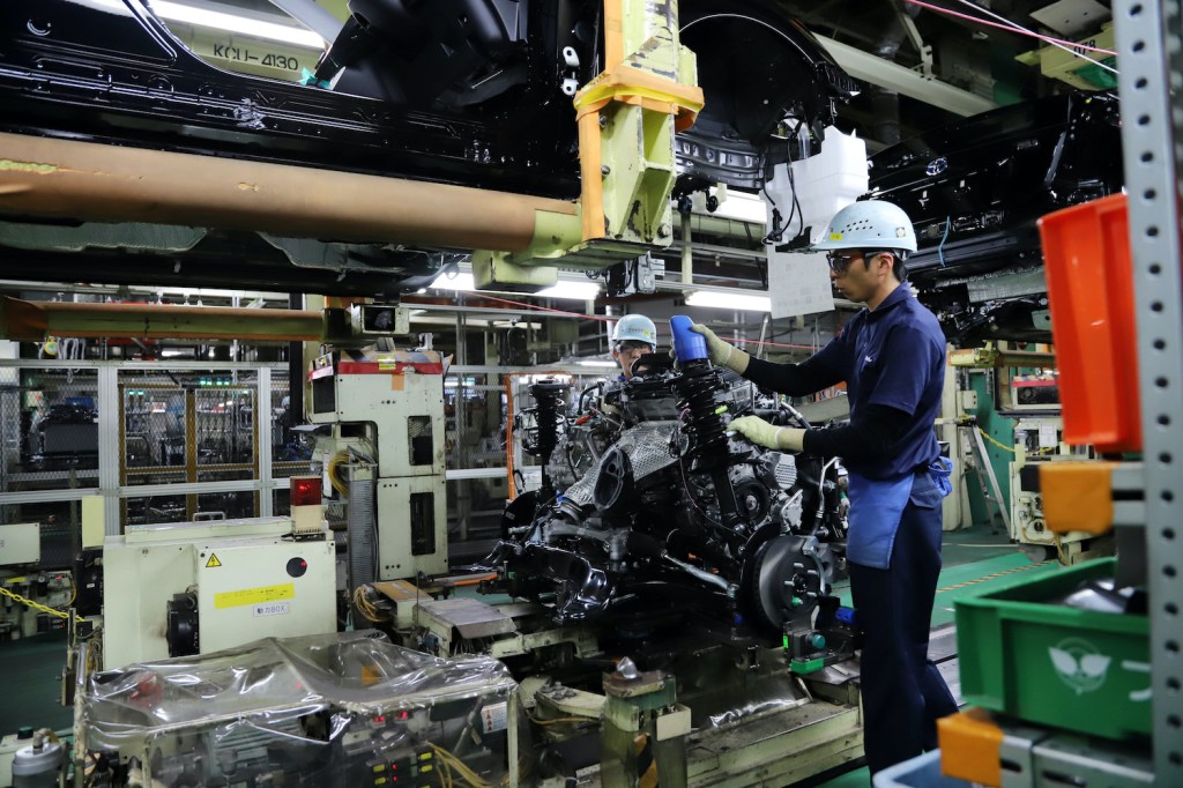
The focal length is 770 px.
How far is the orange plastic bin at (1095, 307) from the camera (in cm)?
106.8
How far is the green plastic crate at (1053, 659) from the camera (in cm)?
107.7
